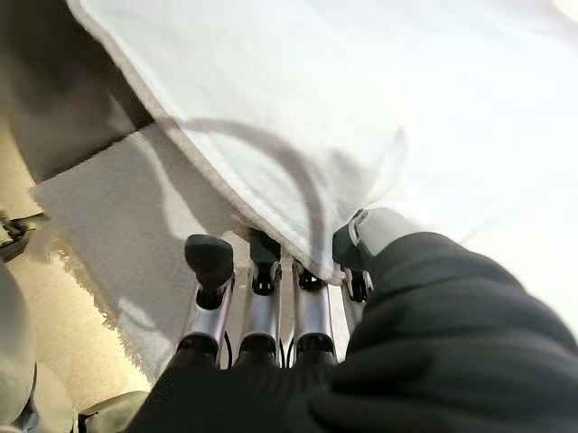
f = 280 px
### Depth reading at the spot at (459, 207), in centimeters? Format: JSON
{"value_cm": 18.3}

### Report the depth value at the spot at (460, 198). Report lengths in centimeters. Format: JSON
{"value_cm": 18.4}

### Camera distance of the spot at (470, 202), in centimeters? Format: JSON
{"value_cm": 18.4}

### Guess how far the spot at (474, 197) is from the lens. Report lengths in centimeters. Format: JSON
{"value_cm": 18.5}

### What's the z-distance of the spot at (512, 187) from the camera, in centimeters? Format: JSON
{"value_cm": 19.1}

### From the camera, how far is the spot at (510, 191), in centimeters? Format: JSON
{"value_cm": 19.0}

